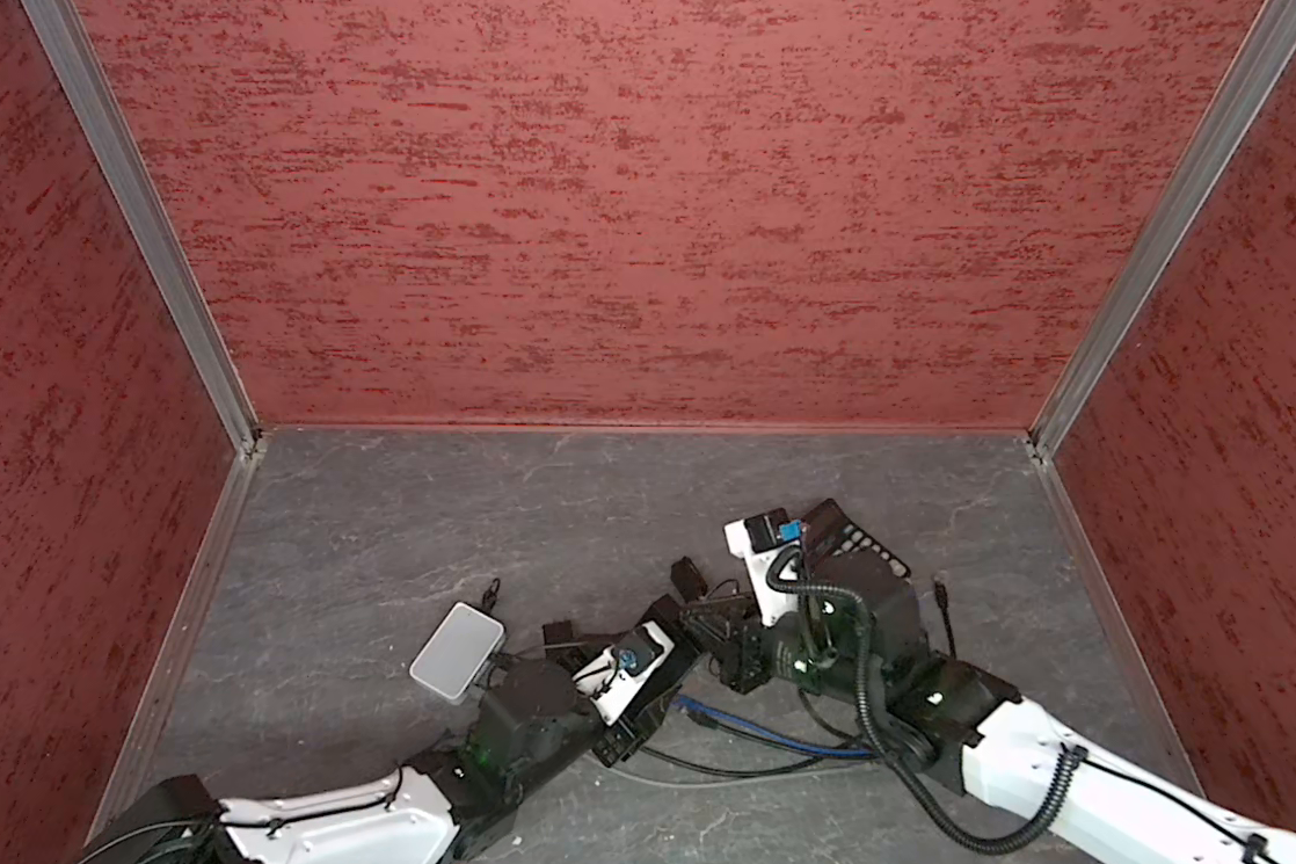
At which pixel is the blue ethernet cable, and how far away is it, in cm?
(735, 721), 94.7 cm
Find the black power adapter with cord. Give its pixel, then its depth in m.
(512, 661), 0.985 m
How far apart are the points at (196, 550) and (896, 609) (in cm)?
95.3
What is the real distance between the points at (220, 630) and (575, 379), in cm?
56.7
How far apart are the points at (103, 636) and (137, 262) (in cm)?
44.1
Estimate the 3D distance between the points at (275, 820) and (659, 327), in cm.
80.3
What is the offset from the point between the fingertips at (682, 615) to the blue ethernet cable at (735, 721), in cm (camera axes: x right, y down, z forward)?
7.4, 14.0, 16.2
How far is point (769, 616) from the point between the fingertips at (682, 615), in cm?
11.4
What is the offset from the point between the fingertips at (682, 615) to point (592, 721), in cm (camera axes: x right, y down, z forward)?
-8.2, 8.5, -6.0
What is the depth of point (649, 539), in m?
1.12
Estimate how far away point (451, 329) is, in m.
1.13
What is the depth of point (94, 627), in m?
0.92
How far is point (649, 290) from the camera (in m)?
1.08
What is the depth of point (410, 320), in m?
1.12
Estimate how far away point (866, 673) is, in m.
0.60
